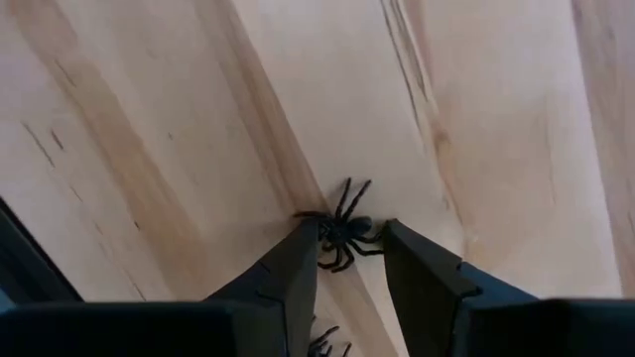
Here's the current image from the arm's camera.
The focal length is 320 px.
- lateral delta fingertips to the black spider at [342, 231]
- left 0.4 cm
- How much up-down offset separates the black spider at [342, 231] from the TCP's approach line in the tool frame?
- up 0.6 cm
